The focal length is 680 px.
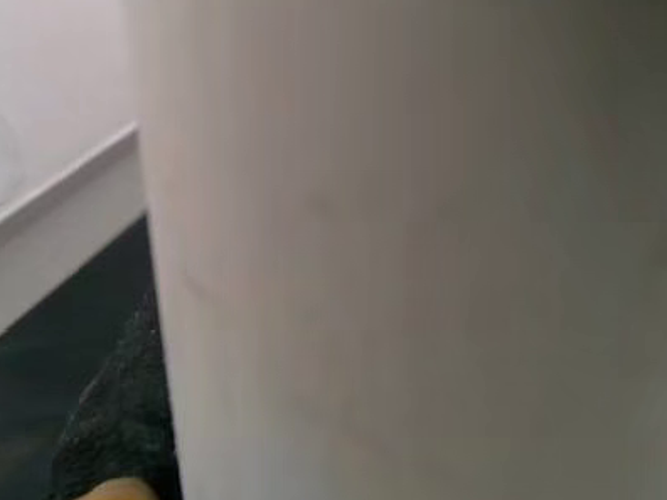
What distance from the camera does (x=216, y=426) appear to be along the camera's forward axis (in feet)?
0.202

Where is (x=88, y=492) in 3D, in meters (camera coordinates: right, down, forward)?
(-0.023, 0.022, 0.064)

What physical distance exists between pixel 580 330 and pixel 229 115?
2.9cm

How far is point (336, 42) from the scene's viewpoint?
0.133 ft

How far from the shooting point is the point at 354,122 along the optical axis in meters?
0.043

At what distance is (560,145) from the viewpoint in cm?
4.2

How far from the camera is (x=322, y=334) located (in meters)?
0.052

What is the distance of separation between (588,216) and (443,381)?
16 mm

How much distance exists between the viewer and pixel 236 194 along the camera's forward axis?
1.93 inches

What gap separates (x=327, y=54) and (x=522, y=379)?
0.028 metres

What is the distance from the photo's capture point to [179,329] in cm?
6.0

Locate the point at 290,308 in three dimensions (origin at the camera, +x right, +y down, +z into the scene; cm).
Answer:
(-0.3, 0.4, 5.2)

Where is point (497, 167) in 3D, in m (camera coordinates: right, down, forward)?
(0.010, -0.005, 0.043)

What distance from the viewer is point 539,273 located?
4.7 centimetres

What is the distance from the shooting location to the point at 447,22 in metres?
0.039

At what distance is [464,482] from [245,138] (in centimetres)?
3.3
